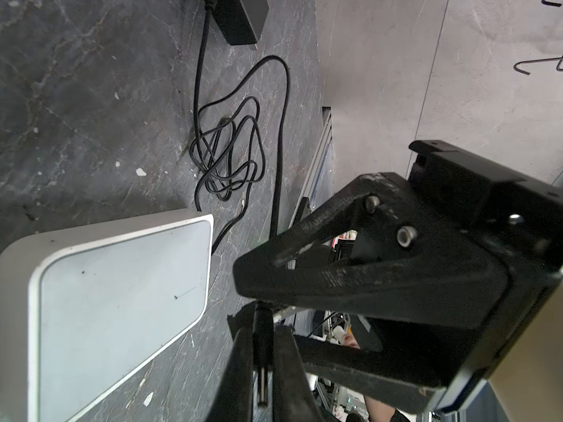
> please estimate depth for point (x=530, y=151)
513 mm.
> Camera-to-white switch @ (x=115, y=309) range?
It's roughly 115 mm from the lens.
> what depth is point (x=153, y=300) at
136 mm.
> does the black power brick @ (x=234, y=2) sit further than 400 mm away from the lens
Yes or no?
no
> Which is more close to camera, point (x=205, y=399) or point (x=543, y=63)?
Should be point (x=205, y=399).
> The white switch @ (x=115, y=309) is how far from the black power brick @ (x=234, y=2)?
That's roughly 176 mm.
> Depth of point (x=81, y=59) from the viewer?
102 mm or so.
> I'm wondering how far point (x=543, y=63) is from point (x=515, y=302).
Close to 504 mm.
